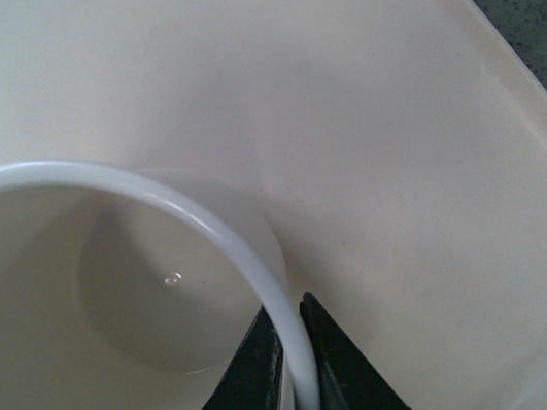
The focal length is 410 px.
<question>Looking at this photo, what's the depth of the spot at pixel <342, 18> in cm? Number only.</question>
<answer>17.1</answer>
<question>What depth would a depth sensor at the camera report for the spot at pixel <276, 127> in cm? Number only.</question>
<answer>16.8</answer>
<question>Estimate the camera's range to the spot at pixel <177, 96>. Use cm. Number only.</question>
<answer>16.3</answer>
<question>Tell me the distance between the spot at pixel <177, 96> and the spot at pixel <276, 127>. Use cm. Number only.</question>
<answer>4.2</answer>
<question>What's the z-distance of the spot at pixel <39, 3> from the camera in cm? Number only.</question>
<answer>15.8</answer>
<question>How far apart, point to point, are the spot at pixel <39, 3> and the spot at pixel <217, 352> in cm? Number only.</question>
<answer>15.6</answer>
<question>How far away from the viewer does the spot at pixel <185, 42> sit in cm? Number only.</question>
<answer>16.4</answer>
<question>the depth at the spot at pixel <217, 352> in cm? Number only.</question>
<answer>16.7</answer>
